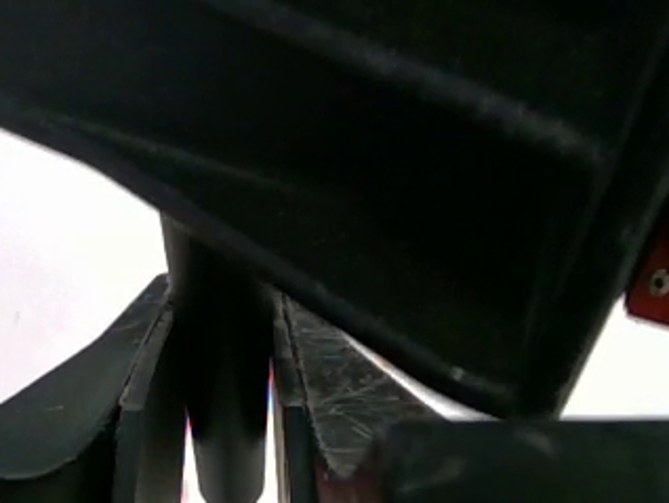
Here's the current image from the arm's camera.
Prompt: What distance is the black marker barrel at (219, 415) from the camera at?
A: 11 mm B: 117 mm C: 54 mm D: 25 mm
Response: B

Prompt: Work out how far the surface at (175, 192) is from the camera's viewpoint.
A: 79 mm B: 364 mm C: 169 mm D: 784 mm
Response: A

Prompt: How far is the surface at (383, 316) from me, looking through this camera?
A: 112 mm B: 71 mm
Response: B

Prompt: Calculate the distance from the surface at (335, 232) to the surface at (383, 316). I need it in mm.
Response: 9 mm

